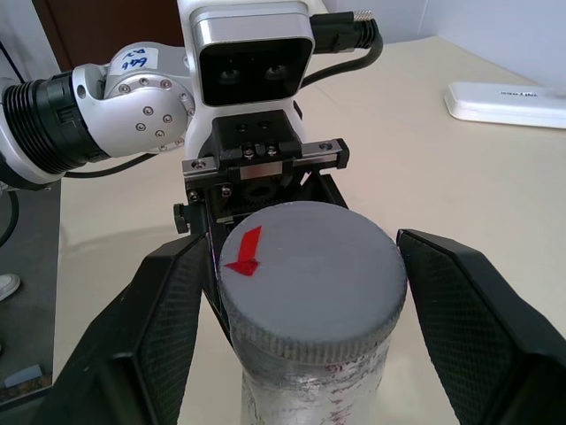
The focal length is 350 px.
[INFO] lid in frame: yes
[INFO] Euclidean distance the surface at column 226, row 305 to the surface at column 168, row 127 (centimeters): 16
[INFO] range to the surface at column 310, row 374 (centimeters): 8
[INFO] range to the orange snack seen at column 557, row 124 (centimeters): not visible
